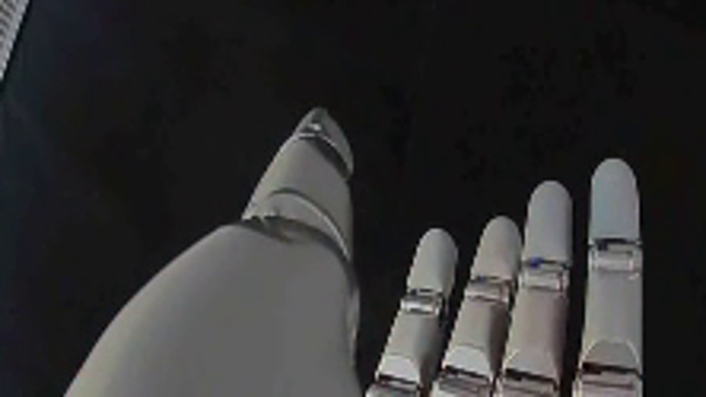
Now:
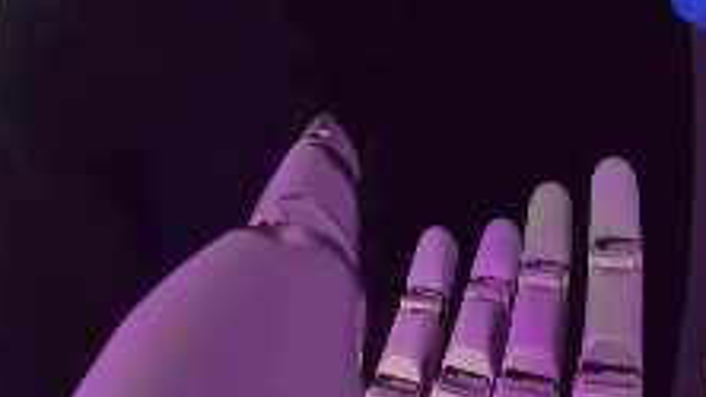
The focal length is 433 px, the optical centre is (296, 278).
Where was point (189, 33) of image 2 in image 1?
[224, 49]
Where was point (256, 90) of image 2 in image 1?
[292, 106]
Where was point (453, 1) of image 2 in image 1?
[485, 13]
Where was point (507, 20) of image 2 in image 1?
[539, 31]
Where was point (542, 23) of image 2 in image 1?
[574, 33]
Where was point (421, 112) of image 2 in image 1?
[457, 126]
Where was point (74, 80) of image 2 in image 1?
[110, 97]
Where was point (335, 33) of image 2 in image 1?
[370, 48]
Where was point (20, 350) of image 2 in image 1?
[59, 363]
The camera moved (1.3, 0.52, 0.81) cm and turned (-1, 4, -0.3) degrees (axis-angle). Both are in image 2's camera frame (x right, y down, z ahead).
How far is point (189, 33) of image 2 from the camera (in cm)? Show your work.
In image 1: (224, 49)
Lens distortion: too large to triangulate
Depth ≈ 75.7 cm
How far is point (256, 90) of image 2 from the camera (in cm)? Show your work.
In image 1: (292, 106)
Lens distortion: too large to triangulate
Depth ≈ 69.1 cm
